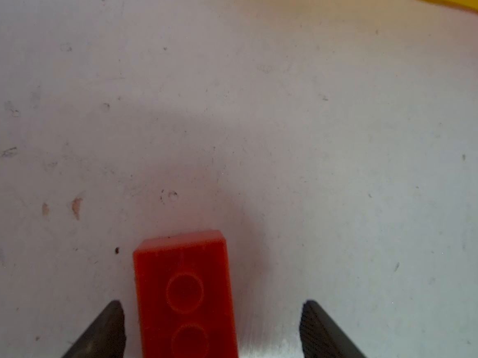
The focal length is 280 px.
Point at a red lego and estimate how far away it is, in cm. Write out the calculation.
Location: (181, 266)
Endpoints: (140, 330), (233, 320)
Size in pixels = √((233 − 140)² + (330 − 320)²) = 94 px
True size ≈ 3.3 cm
Depth = focal length × true size ÷ size in pixels = 280 × 3.3 ÷ 94 = 9.8 cm
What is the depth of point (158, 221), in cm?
11.7
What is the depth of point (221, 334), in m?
0.098
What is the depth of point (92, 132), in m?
0.117
